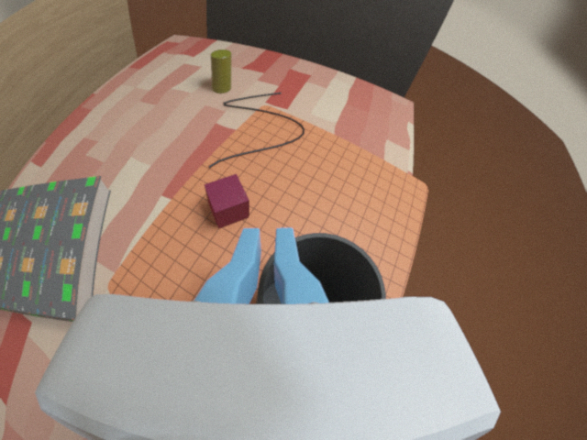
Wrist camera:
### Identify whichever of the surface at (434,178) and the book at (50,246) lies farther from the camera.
The surface at (434,178)

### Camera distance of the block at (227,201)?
23.0 cm

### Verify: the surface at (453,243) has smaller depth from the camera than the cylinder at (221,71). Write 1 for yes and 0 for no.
0

